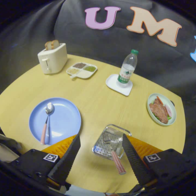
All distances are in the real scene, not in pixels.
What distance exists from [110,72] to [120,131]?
0.398 meters

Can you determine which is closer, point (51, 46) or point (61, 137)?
point (61, 137)

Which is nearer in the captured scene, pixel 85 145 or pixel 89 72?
pixel 85 145

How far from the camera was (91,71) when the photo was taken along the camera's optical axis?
19.53 inches

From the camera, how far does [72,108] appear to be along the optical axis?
338mm

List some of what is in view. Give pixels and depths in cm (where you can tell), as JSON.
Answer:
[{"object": "yellow counter", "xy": [97, 103], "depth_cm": 37.6}, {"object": "fork", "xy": [114, 152]}, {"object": "blue plate", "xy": [55, 120], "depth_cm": 30.4}, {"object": "wire cutlery holder", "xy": [113, 141]}]

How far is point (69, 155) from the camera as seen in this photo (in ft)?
0.267

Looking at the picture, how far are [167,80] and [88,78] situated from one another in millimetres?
557

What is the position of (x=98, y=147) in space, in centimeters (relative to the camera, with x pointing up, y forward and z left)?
(-18.9, 25.2, 0.2)

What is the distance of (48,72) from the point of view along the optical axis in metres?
0.462

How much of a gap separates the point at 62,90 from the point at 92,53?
45.3 centimetres

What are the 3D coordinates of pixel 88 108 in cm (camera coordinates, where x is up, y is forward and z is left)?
(-5.0, 35.8, 4.1)

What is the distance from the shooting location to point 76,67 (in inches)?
20.10

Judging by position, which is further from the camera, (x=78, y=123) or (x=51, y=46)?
(x=51, y=46)

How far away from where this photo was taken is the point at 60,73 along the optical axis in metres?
0.495

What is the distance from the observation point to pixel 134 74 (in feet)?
1.789

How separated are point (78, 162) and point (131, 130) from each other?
0.245 metres

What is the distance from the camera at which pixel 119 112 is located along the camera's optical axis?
35.7cm
